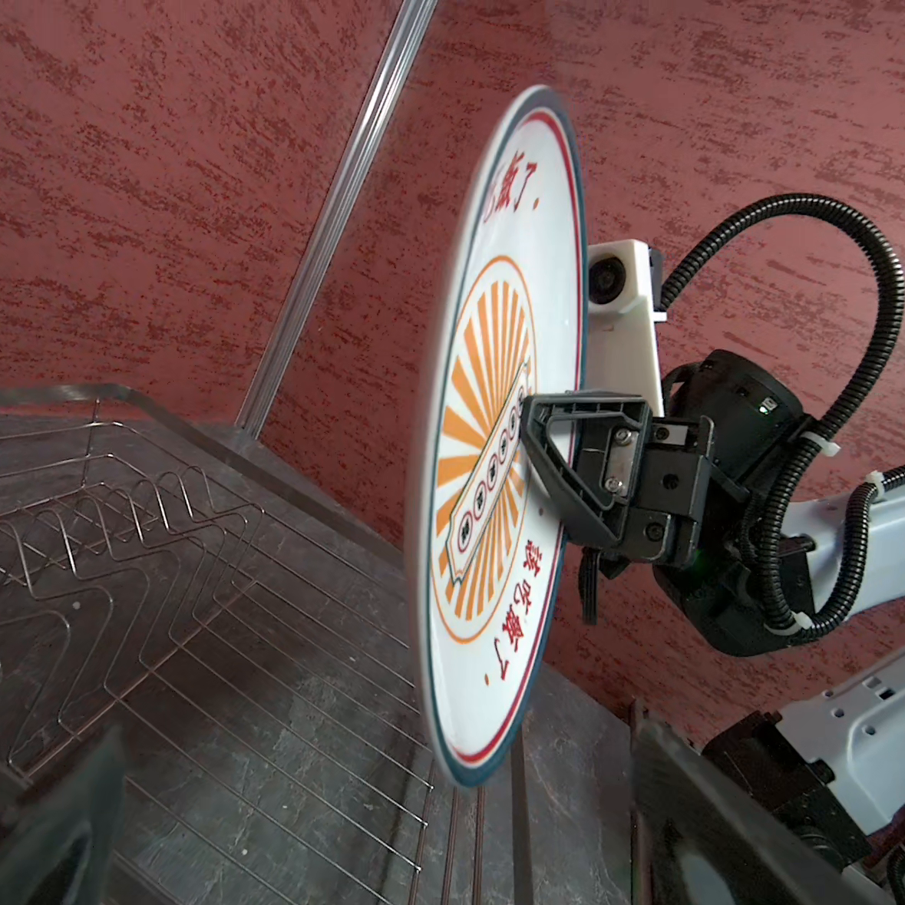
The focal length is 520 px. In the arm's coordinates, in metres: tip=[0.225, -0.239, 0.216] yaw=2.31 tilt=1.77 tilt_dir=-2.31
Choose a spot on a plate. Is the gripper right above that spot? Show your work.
Plate: at (483, 532)
Spot straight below the gripper: below the image
Offset right in the image ~ 0.026 m
Offset up in the image ~ 0.071 m
Image right, in the arm's axes = (cos(yaw), sin(yaw)) = (cos(2.31), sin(2.31)) = (-0.674, 0.739)
Image up, in the arm's axes = (-sin(yaw), cos(yaw)) = (-0.739, -0.674)
Move = offset right * image right + offset up * image up = 0.026 * (-0.674, 0.739) + 0.071 * (-0.739, -0.674) = (-0.070, -0.029) m
Goal = tip + move = (0.225, -0.239) + (-0.070, -0.029) = (0.155, -0.268) m
Length of the move = sqrt((-0.070)**2 + (-0.029)**2) = 0.076 m
Lined up (within 0.02 m)? 0.076 >= 0.02, so no
